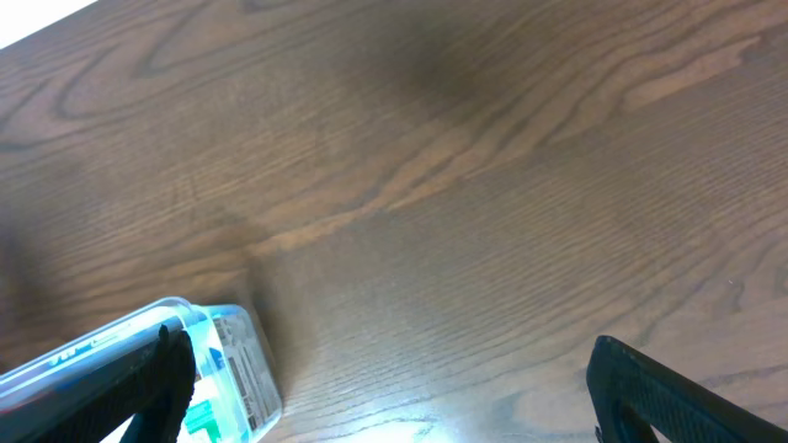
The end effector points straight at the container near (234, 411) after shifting 0.113 m left and 0.174 m down.
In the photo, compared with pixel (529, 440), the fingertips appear higher.
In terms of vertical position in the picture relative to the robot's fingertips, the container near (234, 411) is further down.
